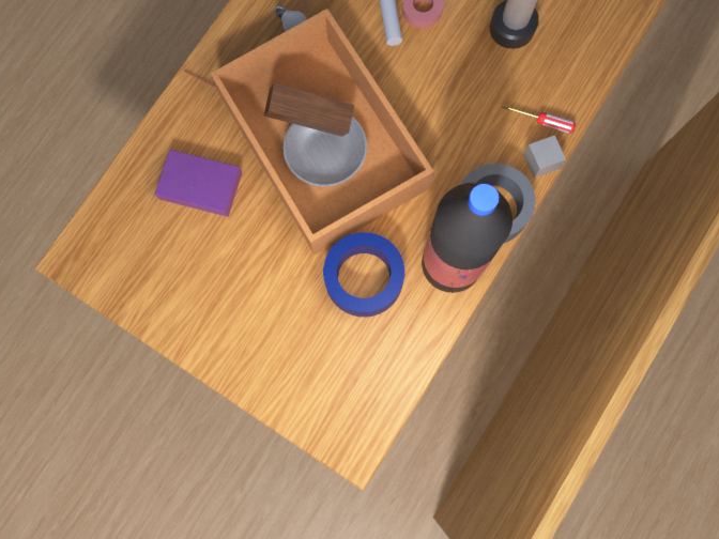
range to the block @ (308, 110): 106.5 centimetres.
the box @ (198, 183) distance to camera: 109.6 centimetres.
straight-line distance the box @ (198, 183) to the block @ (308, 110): 19.7 centimetres.
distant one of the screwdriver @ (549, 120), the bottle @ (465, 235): The screwdriver.
